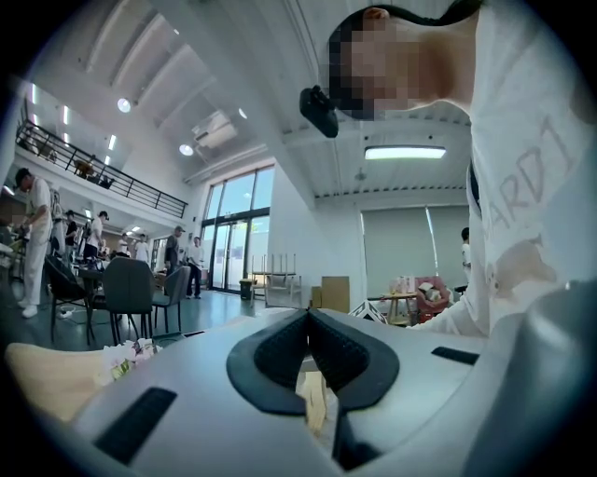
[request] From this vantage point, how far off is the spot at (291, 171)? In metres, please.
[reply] 2.25m.
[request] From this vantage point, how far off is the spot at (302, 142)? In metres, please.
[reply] 1.71m.
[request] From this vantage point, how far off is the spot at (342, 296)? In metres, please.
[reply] 3.06m.
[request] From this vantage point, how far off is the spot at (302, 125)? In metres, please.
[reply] 1.63m.
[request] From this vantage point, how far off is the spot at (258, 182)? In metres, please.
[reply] 4.60m.
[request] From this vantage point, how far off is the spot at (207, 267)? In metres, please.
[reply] 4.46m.
